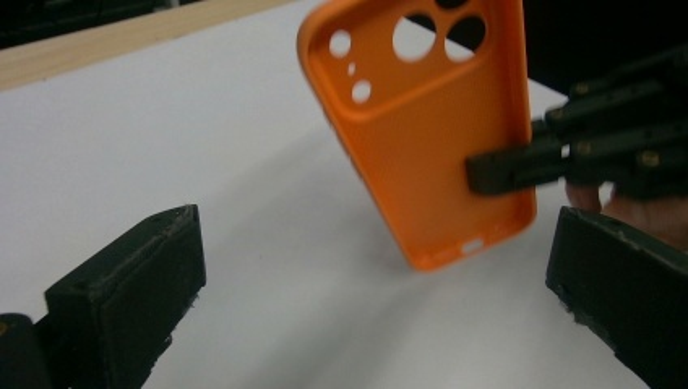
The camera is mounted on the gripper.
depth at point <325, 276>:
218 mm
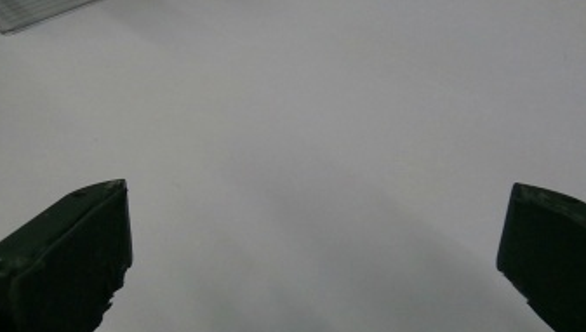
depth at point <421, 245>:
166 mm
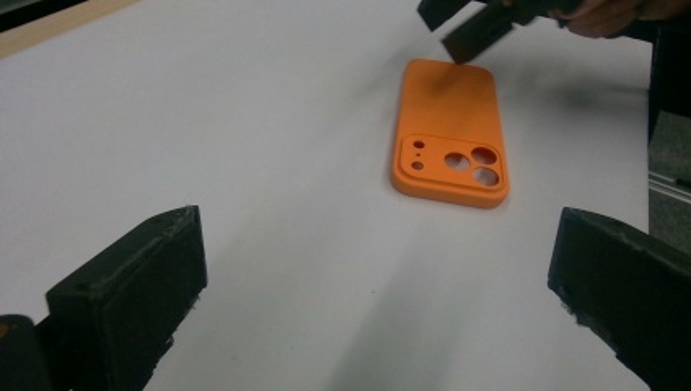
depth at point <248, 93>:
287 mm
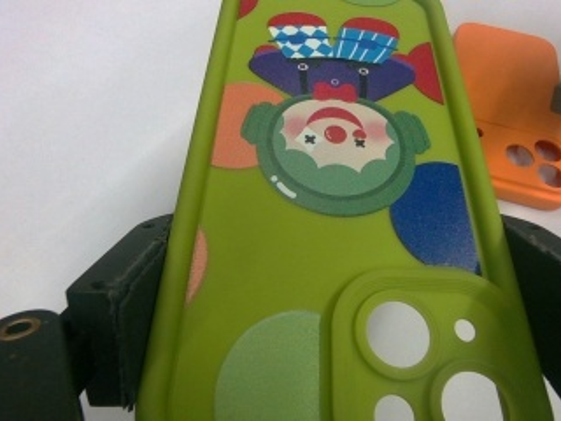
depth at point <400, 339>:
176 mm
